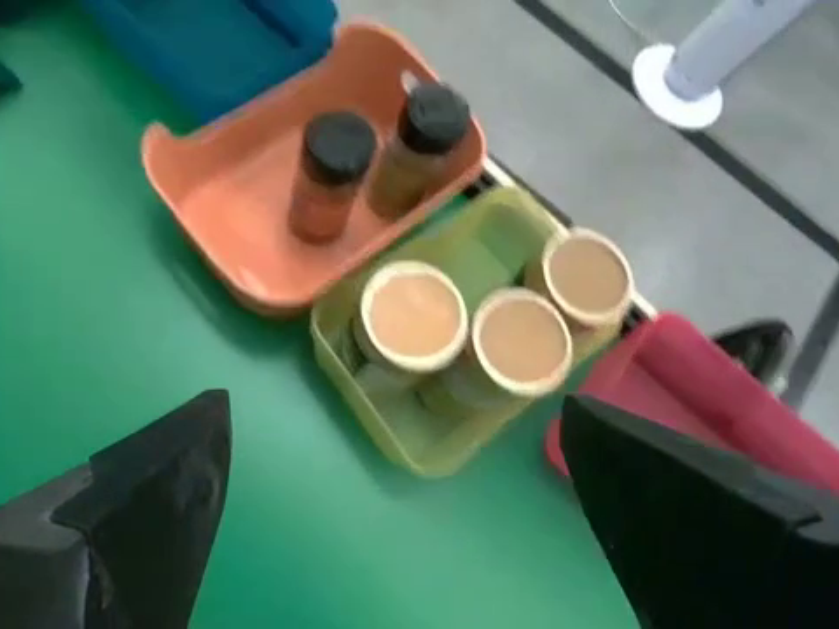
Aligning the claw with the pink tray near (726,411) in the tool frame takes 27.1 centimetres right and 16.0 centimetres down.
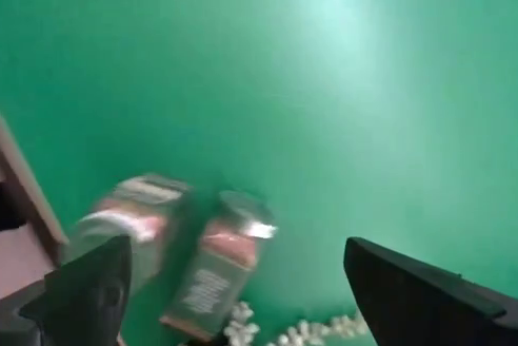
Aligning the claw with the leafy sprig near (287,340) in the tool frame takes 5.4 centimetres right and 16.2 centimetres down.
